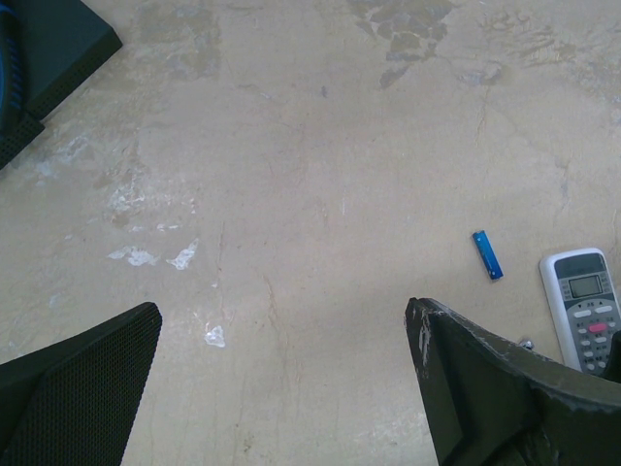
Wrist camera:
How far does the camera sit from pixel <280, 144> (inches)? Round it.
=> The distance between the lens and pixel <280, 144> is 15 inches.
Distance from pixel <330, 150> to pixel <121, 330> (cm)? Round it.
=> The vector from pixel <121, 330> to pixel <330, 150> has a length of 28 centimeters.
